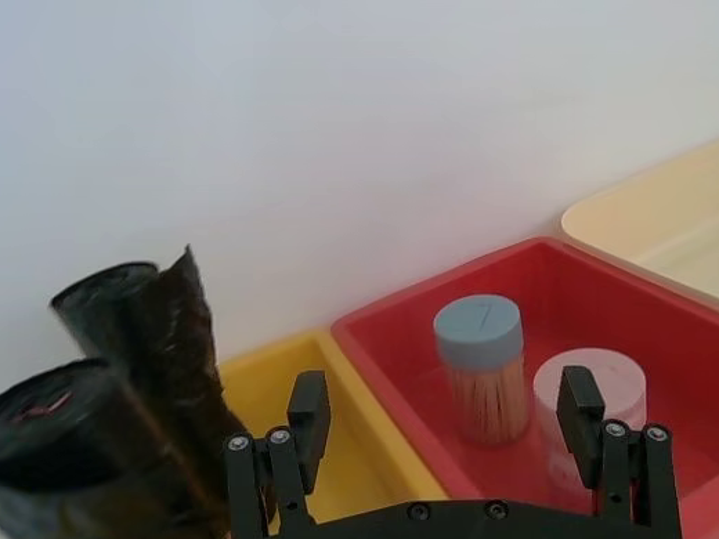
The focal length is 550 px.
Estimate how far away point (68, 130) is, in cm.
26.5
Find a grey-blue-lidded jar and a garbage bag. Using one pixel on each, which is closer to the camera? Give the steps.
Grey-blue-lidded jar: at (477, 331), depth ≈ 30.4 cm
Garbage bag: at (90, 489), depth ≈ 14.9 cm
Comparison: 14.9 < 30.4
Closer to the camera: garbage bag
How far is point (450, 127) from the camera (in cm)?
37.4
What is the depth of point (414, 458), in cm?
25.1
